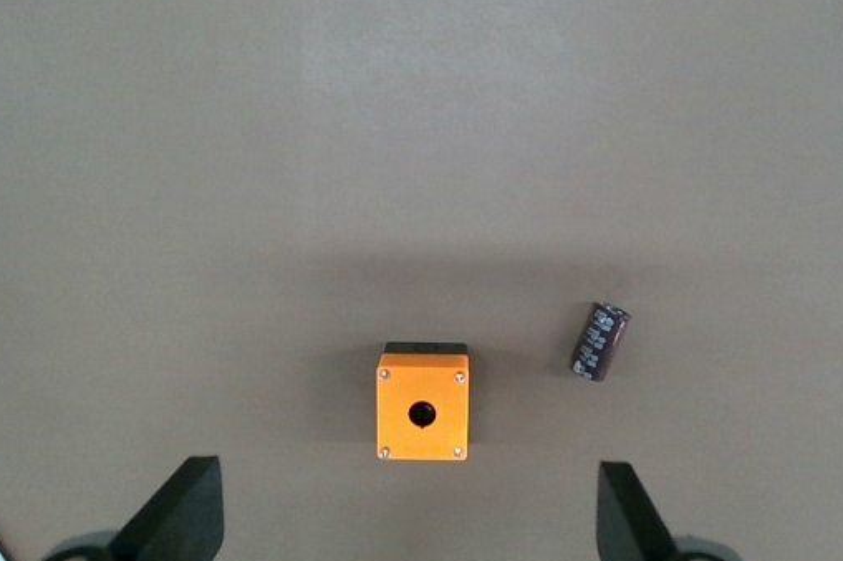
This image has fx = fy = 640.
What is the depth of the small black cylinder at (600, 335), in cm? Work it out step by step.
True span ≈ 6.5 cm
Opposite edges: (583, 378), (613, 306)
Apparent span = √((613 − 583)² + (378 − 306)²) = 78 px
Distance from the camera = focal length × true span ÷ apparent span = 640 × 6.5 ÷ 78 = 53.3 cm
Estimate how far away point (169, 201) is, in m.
0.536
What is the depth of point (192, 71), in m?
0.518
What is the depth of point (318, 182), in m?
0.533
